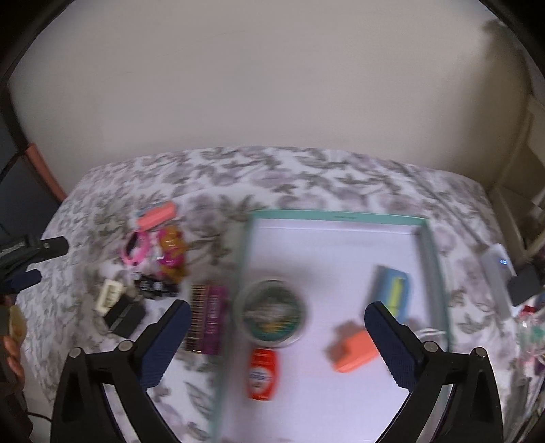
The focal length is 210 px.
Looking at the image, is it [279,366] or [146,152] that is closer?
[279,366]

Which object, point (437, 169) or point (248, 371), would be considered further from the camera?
point (437, 169)

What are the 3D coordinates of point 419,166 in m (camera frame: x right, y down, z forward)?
(0.287, -0.149, 0.332)

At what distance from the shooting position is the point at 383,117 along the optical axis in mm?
307

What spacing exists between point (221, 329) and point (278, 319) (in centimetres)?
7.1

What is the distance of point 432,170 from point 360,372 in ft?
1.292

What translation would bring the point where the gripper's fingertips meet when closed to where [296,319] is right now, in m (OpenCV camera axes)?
(0.017, 0.035, 0.051)

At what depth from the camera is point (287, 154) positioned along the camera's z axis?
0.377 meters

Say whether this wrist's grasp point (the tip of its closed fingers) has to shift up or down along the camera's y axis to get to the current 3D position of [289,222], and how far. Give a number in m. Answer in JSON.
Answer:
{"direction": "up", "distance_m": 0.060}

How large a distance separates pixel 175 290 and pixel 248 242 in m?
0.110

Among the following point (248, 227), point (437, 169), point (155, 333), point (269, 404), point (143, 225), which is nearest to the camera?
point (155, 333)

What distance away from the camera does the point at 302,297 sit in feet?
0.627

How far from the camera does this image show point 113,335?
0.689ft

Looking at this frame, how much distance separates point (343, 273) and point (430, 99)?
359 mm

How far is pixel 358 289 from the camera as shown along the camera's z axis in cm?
21.9

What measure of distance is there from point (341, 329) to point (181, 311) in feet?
0.548

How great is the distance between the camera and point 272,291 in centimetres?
20.0

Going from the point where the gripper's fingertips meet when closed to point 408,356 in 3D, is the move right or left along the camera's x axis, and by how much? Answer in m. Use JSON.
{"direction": "right", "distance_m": 0.049}

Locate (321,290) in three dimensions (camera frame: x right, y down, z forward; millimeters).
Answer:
(50, 55, 225)

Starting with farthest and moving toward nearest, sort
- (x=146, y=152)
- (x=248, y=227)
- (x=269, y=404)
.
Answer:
(x=146, y=152)
(x=248, y=227)
(x=269, y=404)

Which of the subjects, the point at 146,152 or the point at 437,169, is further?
the point at 146,152

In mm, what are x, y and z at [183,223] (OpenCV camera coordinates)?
(-148, -26, 310)

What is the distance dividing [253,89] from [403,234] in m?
0.363

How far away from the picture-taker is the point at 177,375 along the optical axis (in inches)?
7.21

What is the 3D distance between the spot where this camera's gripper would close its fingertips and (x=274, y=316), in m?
0.067

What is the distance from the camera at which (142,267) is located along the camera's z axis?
271mm

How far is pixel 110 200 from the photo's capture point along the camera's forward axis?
0.392m
